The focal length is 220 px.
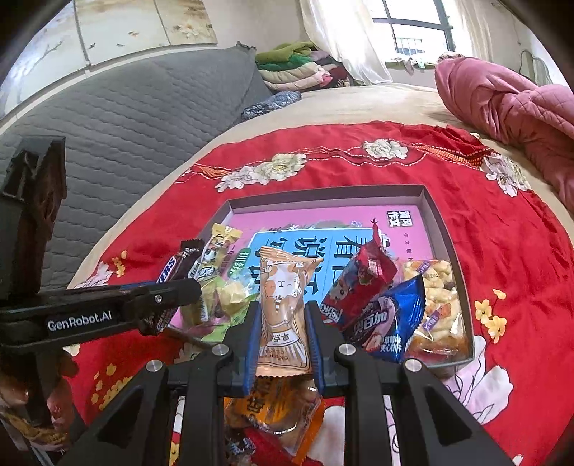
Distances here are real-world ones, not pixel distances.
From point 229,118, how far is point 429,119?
986mm

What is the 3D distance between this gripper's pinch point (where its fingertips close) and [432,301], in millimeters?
109

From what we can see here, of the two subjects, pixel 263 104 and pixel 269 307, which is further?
pixel 263 104

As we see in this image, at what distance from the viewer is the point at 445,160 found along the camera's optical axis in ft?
0.993

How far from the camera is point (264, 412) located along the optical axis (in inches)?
4.71

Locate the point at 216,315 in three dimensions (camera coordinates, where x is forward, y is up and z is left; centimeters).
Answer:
(20.1, -6.3, 6.6)

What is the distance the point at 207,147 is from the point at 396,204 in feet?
2.588

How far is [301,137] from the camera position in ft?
1.717

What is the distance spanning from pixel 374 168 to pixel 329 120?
416mm

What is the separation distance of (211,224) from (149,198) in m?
0.413

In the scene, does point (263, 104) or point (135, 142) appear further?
point (263, 104)

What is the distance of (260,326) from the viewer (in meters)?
0.104

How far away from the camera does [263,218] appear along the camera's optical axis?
0.327 m

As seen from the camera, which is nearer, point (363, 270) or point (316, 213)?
point (363, 270)

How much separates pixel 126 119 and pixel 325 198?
30.76 inches

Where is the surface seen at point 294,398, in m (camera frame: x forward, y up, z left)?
(0.126, -0.101, -0.007)

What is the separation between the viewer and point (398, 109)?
614mm

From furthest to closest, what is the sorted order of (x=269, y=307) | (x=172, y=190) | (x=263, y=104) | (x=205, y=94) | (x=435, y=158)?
1. (x=263, y=104)
2. (x=205, y=94)
3. (x=172, y=190)
4. (x=435, y=158)
5. (x=269, y=307)

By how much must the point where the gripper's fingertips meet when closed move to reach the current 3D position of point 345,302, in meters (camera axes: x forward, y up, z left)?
(0.005, 0.004, -0.037)

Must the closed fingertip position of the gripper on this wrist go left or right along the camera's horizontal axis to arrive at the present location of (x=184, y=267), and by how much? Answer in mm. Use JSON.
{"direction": "left", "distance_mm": 75}

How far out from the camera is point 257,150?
1.781ft

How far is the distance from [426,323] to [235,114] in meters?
1.325

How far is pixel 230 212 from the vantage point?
351mm

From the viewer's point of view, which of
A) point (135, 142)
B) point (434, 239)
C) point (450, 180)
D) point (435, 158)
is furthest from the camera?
point (135, 142)

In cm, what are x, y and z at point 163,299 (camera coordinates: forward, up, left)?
(12.2, -3.0, 7.7)

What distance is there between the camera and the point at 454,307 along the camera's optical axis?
0.399 ft

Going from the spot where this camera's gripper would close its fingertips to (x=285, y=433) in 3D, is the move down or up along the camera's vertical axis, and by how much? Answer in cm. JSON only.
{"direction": "down", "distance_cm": 8.2}
